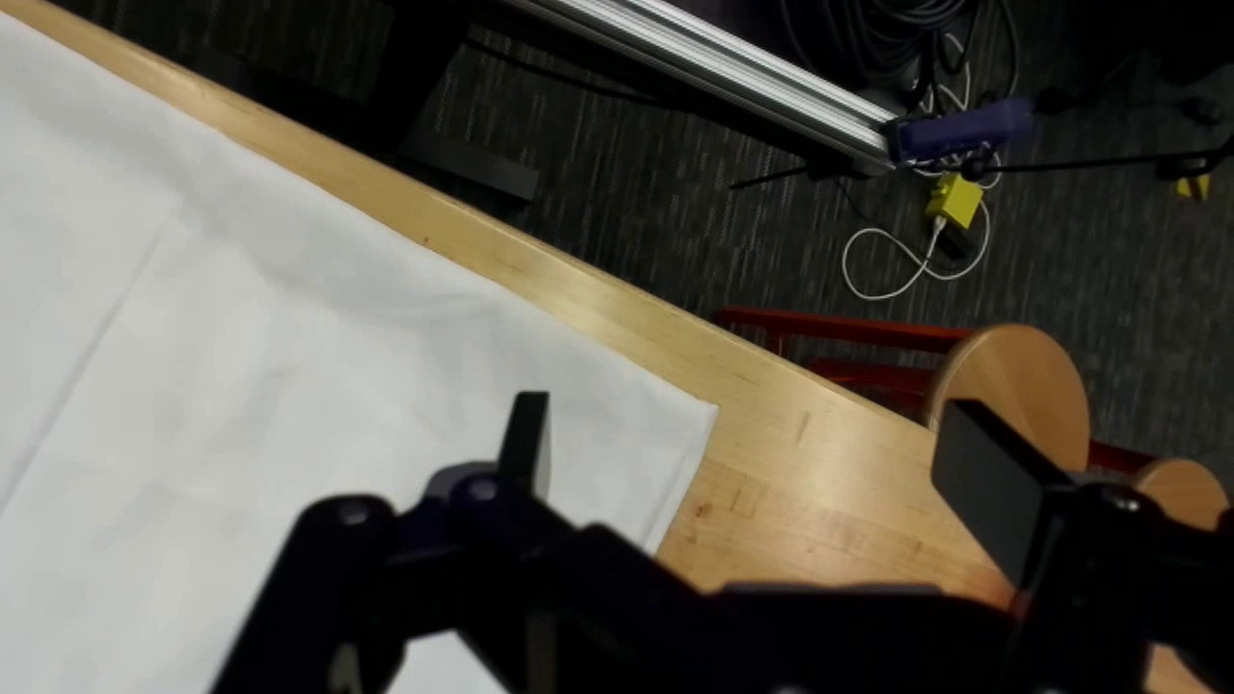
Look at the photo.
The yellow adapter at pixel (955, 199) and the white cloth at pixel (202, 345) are 191.2 centimeters apart.
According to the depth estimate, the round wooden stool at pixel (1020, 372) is 106.8 centimeters from the camera.
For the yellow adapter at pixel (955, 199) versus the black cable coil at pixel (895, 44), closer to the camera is the black cable coil.
